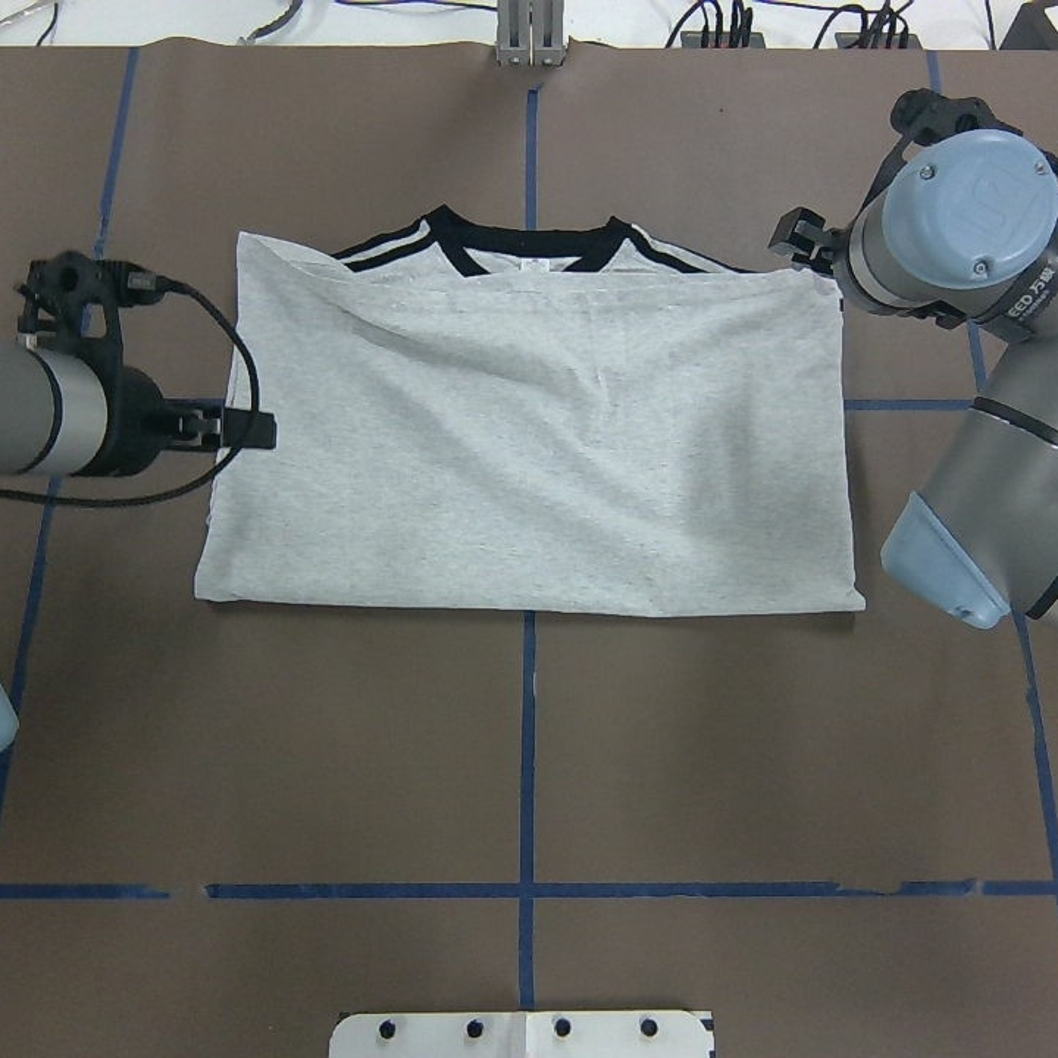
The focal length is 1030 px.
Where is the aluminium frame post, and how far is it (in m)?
(528, 33), 0.991 m
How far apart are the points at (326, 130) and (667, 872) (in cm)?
75.0
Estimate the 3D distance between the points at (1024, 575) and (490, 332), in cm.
50.4
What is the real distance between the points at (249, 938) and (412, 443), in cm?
40.6
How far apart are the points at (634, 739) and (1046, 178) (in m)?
0.481
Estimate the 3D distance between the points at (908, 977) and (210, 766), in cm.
53.9
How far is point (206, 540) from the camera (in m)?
0.845
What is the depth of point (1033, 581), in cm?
54.4
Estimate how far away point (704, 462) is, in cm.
87.2
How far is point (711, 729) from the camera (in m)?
0.799
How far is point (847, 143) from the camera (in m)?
1.003
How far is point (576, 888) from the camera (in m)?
0.760
